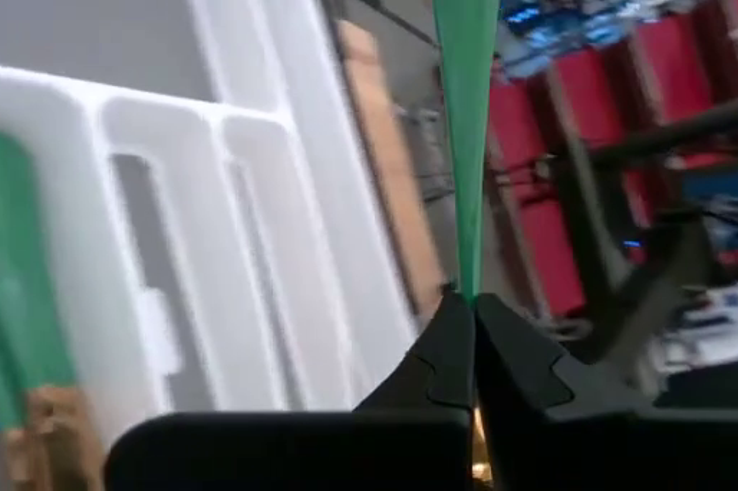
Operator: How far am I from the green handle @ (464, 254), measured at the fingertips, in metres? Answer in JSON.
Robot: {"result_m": 0.019}
